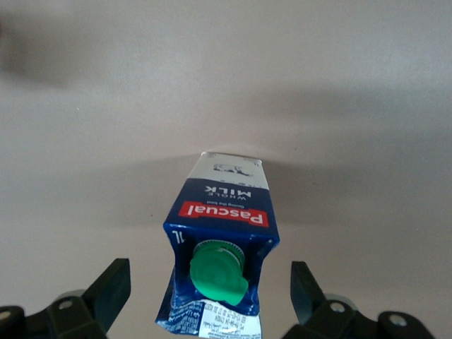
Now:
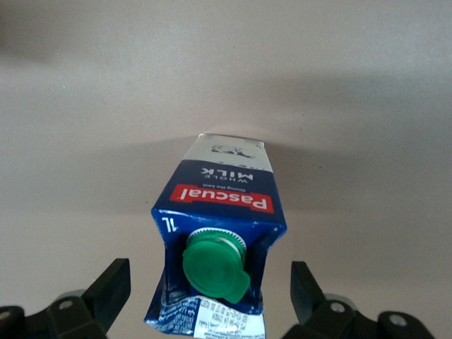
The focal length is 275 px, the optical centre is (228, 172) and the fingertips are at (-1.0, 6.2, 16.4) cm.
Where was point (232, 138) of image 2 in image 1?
[232, 156]
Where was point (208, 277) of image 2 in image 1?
[212, 282]
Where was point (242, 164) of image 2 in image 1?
[241, 182]
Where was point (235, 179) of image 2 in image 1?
[235, 196]
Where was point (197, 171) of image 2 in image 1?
[201, 189]
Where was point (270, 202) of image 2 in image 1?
[265, 217]
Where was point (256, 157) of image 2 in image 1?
[254, 175]
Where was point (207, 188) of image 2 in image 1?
[211, 205]
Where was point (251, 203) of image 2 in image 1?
[249, 218]
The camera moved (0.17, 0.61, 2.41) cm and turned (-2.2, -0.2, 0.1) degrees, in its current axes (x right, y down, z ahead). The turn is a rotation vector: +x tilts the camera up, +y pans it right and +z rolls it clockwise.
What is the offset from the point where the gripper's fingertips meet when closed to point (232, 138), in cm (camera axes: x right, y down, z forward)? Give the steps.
In image 1: (232, 156)
Lens distortion: small
Without the rotation = (232, 156) rotated by (2.2, 0.2, -0.1) degrees = (233, 145)
Disparity in y = 145 - 138 = 7 px, too small to triangulate
Depth ≈ 30.4 cm
Right of the camera = (x - centre x) × depth / focal length = (232 - 228) × 30.4 / 275 = 0.4 cm
Down from the camera = (y - centre y) × depth / focal length = (138 - 172) × 30.4 / 275 = -3.8 cm
From the fingertips = (right, down, depth) - fingertips = (0.4, -3.8, 30.4) - (-1.0, 6.2, 16.4) = (1.4, -10.0, 14.0) cm
Would closing now pinch that exact spot? no
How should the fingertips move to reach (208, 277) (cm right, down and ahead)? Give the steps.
In image 1: (212, 282)
Lens distortion: small
Without the rotation = (212, 282) rotated by (2.2, 0.2, -0.1) degrees = (213, 270)
Disparity in y = 270 - 277 = -7 px, too small to triangulate
Depth ≈ 12.8 cm
Right of the camera = (x - centre x) × depth / focal length = (208 - 228) × 12.8 / 275 = -0.9 cm
Down from the camera = (y - centre y) × depth / focal length = (277 - 172) × 12.8 / 275 = 4.9 cm
From the fingertips = (right, down, depth) - fingertips = (-0.9, 4.9, 12.8) - (-1.0, 6.2, 16.4) = (0.1, -1.3, -3.6) cm
Would closing now pinch that exact spot? maybe
